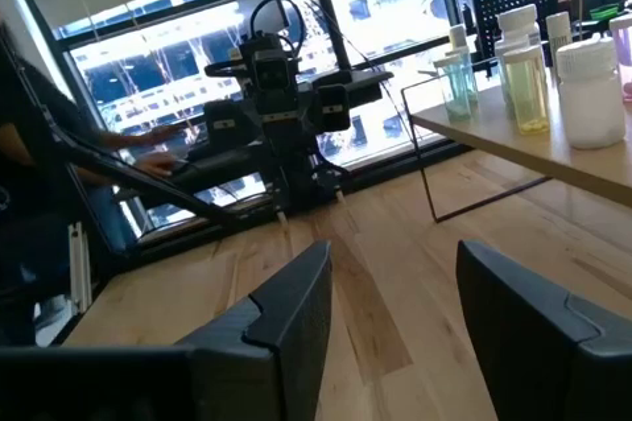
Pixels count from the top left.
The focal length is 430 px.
- the white jar @ [591, 91] size along longest axis: 0.064 m
